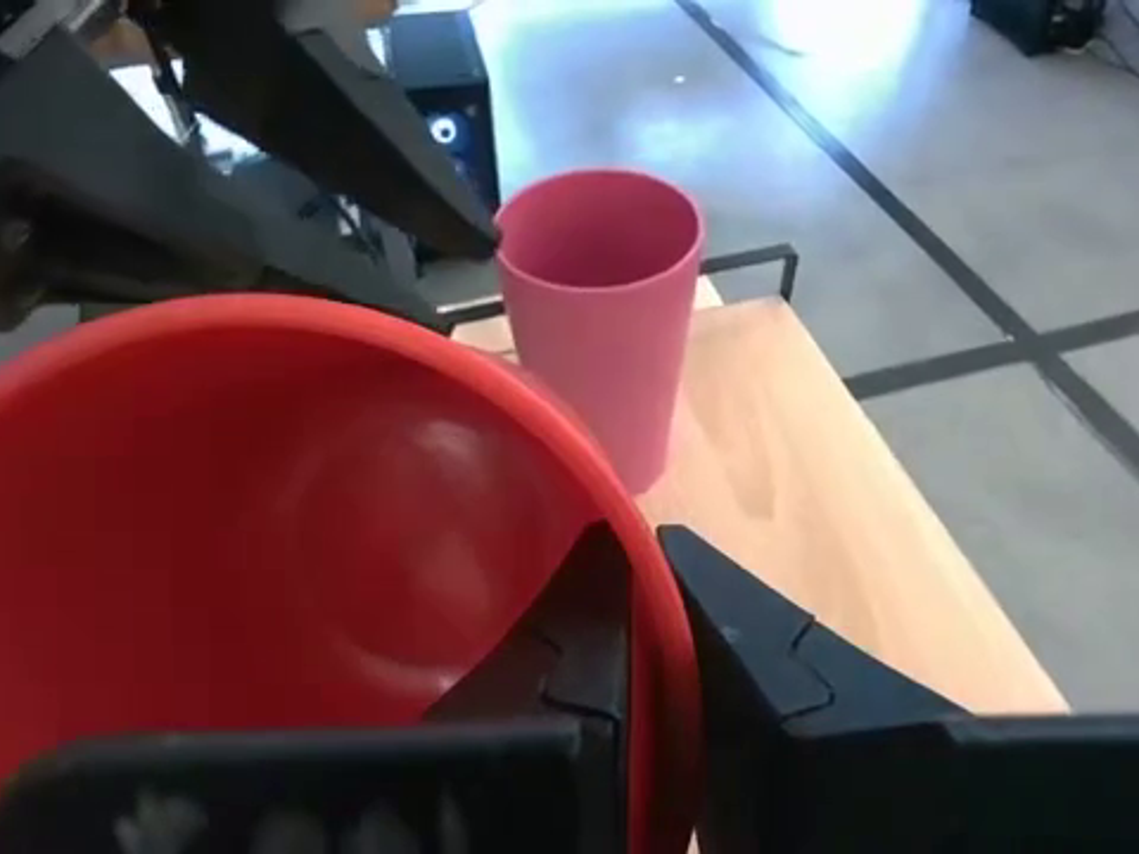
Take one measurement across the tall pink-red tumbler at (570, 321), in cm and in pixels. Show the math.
Actual span: about 6.7 cm
Opposite edges: (508, 312), (684, 339)
Apparent span = sqrt((684 - 508)^2 + (339 - 312)^2) = 178 px
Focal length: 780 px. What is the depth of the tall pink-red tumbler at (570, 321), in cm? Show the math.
Distance = focal length * actual span / apparent span = 780 * 6.7 / 178 = 29.4 cm
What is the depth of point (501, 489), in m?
0.145
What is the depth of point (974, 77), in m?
2.724
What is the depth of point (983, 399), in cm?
166.9
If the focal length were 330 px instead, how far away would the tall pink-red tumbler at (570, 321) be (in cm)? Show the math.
Distance = focal length * actual span / apparent span = 330 * 6.7 / 178 = 12.4 cm
